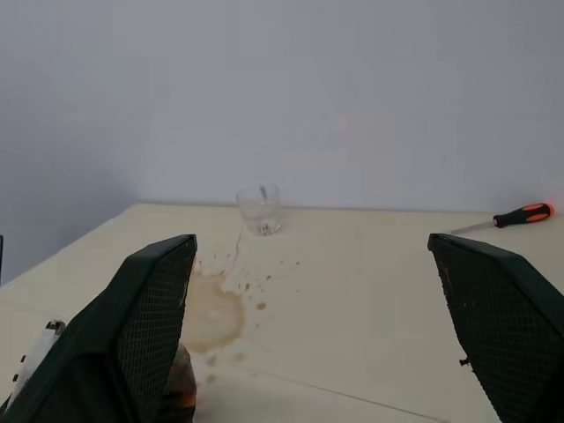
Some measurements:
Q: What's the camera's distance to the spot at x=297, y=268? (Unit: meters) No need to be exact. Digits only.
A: 0.55
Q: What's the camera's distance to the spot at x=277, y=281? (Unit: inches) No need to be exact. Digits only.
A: 21
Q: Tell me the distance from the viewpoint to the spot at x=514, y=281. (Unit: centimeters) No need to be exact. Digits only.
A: 7
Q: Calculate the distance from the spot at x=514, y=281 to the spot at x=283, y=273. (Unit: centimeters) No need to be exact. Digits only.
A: 48
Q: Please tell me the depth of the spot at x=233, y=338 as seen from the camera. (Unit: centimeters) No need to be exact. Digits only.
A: 44
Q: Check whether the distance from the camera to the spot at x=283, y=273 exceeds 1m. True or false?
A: False.
